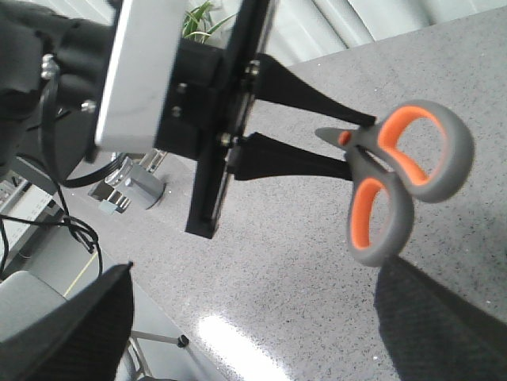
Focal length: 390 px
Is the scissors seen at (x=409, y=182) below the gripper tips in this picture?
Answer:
No.
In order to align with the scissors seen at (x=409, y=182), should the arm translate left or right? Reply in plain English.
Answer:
Aligning the TCP with the scissors seen at (x=409, y=182) requires a shift to the right.
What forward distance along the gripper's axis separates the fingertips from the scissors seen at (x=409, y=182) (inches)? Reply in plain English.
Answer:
Looking down the gripper's axis, the fingertips are behind the scissors seen at (x=409, y=182) by 2.0 inches.
